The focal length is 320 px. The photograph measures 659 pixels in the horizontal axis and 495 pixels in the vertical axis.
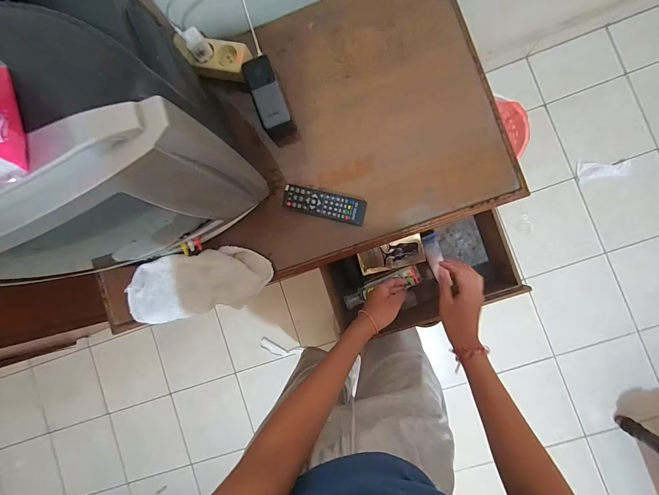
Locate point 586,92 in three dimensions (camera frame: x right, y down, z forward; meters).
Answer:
(1.044, -0.629, 1.306)

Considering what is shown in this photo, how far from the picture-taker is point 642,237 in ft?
3.930

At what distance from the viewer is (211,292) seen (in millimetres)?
606

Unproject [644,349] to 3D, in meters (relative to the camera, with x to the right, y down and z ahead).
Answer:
(1.144, 0.368, 1.167)

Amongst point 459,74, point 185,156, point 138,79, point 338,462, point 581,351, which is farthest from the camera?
point 581,351

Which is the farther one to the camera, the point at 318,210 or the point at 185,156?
the point at 318,210

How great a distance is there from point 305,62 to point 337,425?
2.038ft

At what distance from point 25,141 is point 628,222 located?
164.9 cm

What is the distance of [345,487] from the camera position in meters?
0.317

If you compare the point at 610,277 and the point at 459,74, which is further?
the point at 610,277

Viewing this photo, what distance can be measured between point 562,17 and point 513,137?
579 millimetres

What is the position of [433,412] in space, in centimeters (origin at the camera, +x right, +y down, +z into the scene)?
(16.4, 26.0, 50.9)

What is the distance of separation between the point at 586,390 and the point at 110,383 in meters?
2.007

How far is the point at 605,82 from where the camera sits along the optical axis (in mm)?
1252

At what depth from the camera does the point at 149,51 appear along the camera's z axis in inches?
13.87

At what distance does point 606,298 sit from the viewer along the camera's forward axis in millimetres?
1215

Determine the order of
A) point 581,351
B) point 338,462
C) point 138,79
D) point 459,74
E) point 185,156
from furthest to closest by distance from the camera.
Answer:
point 581,351, point 459,74, point 338,462, point 185,156, point 138,79

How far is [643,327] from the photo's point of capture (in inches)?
45.78

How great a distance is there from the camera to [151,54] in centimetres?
35.4

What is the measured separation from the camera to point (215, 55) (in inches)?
23.22

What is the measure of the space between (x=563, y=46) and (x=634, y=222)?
75.9 cm

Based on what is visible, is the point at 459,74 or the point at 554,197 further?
the point at 554,197

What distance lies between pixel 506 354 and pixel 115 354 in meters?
1.724
